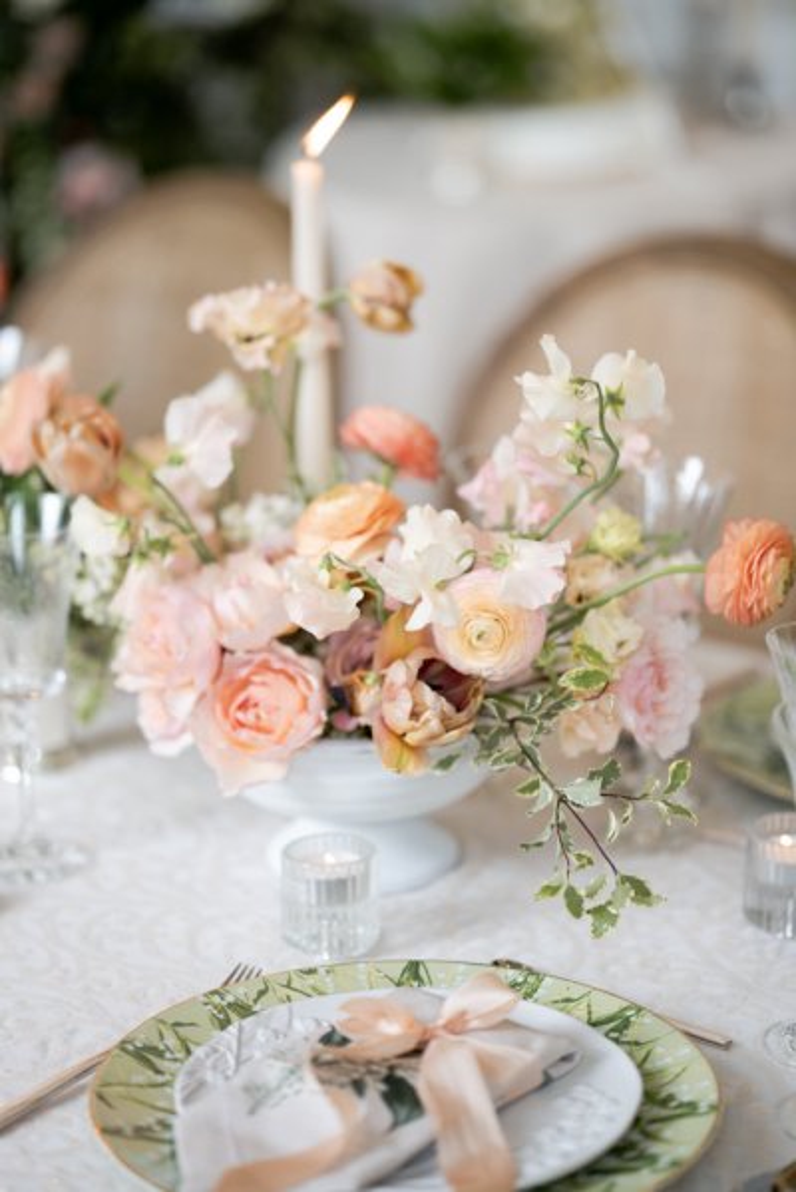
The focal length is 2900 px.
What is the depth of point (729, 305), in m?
2.53
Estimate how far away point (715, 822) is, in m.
1.93
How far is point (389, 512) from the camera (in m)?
1.73
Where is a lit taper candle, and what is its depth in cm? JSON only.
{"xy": [315, 287], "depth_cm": 195.3}
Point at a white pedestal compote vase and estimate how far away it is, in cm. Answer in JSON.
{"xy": [371, 808], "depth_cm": 179.0}
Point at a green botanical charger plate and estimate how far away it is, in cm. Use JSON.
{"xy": [747, 739], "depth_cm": 201.1}
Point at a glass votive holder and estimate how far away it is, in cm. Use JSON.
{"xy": [331, 894], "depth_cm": 172.3}
